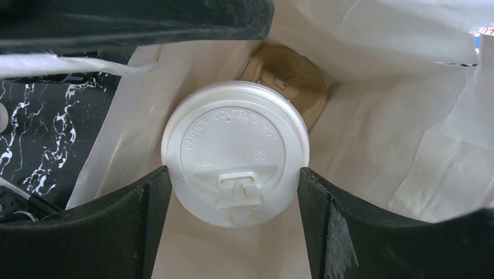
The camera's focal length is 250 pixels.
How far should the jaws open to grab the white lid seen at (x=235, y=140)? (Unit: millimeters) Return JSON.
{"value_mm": 79}
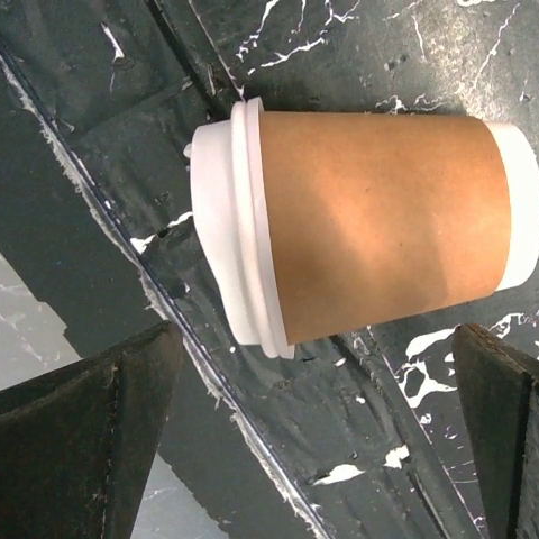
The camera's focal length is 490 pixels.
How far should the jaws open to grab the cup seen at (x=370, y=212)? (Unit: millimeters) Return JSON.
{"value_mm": 68}
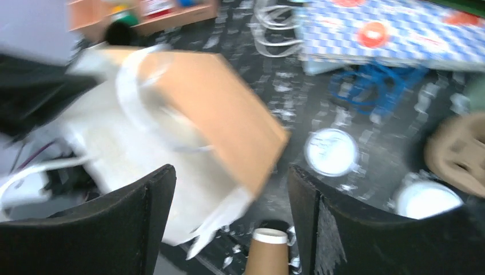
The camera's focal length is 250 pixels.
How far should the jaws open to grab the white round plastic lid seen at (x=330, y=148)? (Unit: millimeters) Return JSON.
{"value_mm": 93}
